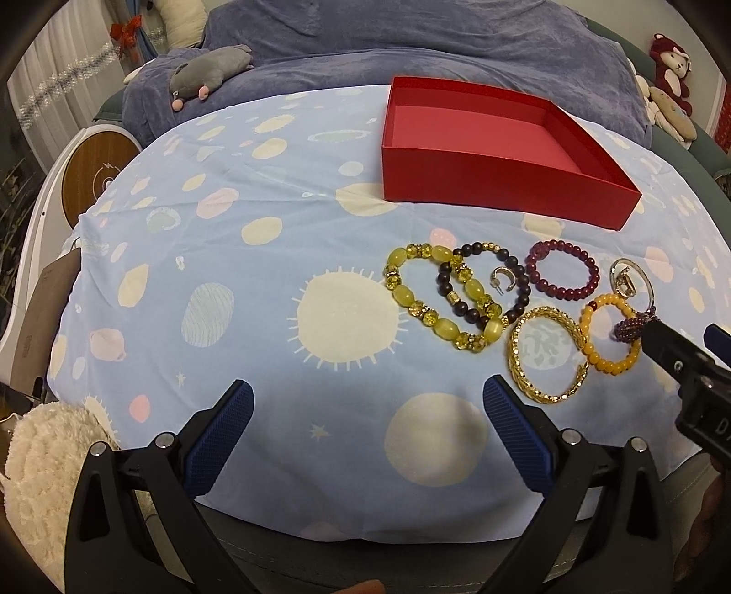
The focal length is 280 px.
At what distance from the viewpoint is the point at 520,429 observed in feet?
0.25

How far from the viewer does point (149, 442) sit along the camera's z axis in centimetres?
12.0

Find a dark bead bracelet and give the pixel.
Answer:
(523,293)

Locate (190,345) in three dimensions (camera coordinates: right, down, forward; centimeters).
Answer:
(-11.6, 3.2, 15.7)

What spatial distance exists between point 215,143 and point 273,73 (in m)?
0.72

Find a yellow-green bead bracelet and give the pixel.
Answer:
(414, 299)

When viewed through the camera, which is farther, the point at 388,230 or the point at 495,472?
the point at 388,230

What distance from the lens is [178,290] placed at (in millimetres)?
182

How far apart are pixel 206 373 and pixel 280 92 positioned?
0.95 m

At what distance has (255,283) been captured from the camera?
0.18 meters

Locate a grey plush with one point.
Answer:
[208, 73]

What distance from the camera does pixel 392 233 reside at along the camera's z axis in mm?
195

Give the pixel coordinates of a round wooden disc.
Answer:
(92, 176)

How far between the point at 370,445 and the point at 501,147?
0.32 meters

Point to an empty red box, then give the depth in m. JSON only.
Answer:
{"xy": [503, 172], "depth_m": 0.174}

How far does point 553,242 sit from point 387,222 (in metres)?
0.13

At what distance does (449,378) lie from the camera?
139 millimetres

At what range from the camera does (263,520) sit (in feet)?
0.34

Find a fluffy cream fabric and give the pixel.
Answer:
[46, 462]

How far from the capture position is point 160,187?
0.934 ft

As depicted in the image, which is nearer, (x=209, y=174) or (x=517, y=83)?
(x=209, y=174)

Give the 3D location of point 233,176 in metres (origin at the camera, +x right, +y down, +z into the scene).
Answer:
(-0.145, -0.132, 0.263)

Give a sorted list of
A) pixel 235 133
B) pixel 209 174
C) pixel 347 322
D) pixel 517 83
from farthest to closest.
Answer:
pixel 517 83
pixel 235 133
pixel 209 174
pixel 347 322
